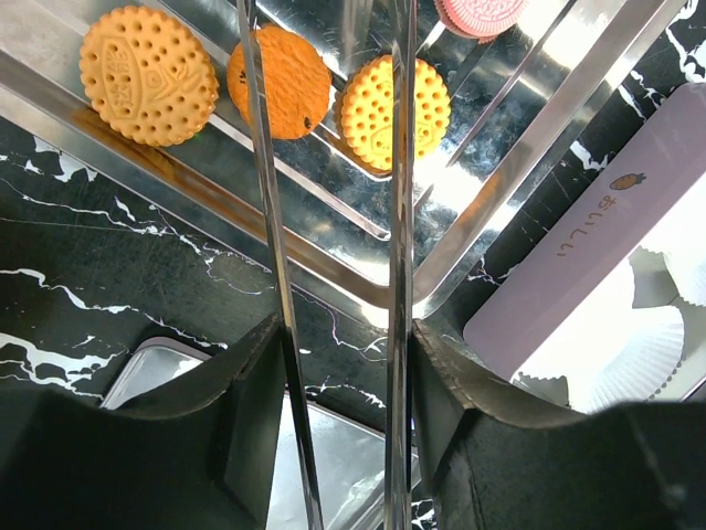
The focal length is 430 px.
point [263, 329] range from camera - 12.5 cm
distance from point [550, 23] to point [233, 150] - 15.8 cm
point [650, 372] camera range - 26.4 cm
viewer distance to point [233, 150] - 18.9 cm
